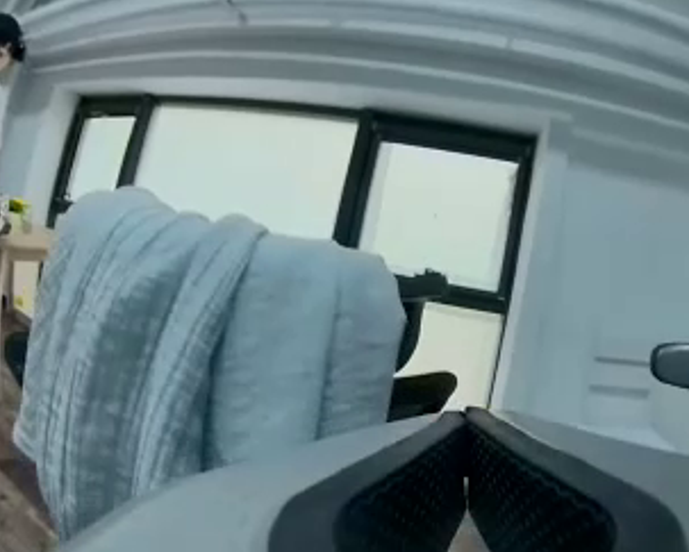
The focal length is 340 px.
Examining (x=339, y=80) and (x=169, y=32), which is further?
(x=169, y=32)

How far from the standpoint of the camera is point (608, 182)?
1.150 meters

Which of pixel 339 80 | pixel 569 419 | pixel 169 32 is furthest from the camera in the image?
pixel 169 32

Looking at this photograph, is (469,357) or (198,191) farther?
(198,191)

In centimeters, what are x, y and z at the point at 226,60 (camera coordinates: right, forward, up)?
(-71.2, 173.2, 115.1)

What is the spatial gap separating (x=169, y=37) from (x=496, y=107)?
1.964 metres

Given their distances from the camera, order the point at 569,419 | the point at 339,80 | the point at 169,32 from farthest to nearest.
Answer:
the point at 169,32
the point at 339,80
the point at 569,419

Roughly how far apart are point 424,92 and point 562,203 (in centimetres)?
80.7

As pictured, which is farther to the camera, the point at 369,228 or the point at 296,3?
the point at 369,228

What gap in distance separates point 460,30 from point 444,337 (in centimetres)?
144.2

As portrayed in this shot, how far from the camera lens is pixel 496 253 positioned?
5.220ft

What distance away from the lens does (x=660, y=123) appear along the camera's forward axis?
1.044m

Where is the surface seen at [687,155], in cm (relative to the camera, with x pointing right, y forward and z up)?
(154.7, 100.3, 54.6)

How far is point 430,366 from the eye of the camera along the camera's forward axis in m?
1.720

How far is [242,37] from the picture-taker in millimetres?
1676

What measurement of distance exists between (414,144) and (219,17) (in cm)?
119.6

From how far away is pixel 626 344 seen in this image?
1.133 metres

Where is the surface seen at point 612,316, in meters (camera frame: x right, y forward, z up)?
(1.106, 1.157, -0.204)

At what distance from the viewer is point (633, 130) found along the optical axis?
109.6cm

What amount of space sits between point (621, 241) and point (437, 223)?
2.936 feet

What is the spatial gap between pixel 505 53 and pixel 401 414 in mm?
1544

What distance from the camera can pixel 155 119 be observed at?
2.290 metres

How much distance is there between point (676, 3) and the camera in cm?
85.1
